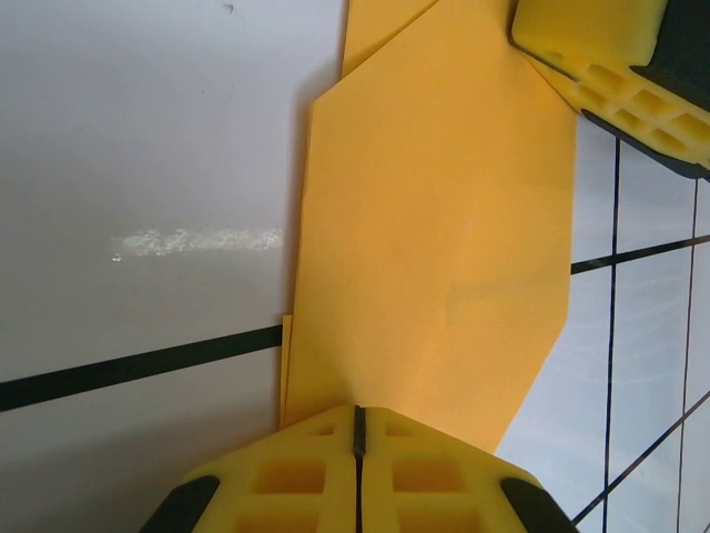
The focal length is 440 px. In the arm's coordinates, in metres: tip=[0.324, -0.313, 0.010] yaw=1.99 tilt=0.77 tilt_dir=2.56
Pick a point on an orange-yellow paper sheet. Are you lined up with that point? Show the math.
Orange-yellow paper sheet: pixel (433, 278)
Going straight down, the gripper lands at: (350, 424)
Error right in the picture ≈ 0.025 m
Error up in the picture ≈ 0.031 m
Picture right, in the arm's axes = (cos(yaw), sin(yaw)) = (cos(1.99), sin(1.99)) = (-0.407, 0.913)
Picture up, in the arm's axes = (-sin(yaw), cos(yaw)) = (-0.913, -0.407)
Move = error right × picture right + error up × picture up = 0.025 × (-0.407, 0.913) + 0.031 × (-0.913, -0.407) = (-0.038, 0.010) m
New position = tip + move = (0.324, -0.313) + (-0.038, 0.010) = (0.286, -0.303) m
Length of the move = √((-0.038)² + 0.010²) = 0.039 m
Lined up (within 0.02 m)? 0.039 ≥ 0.02, so no
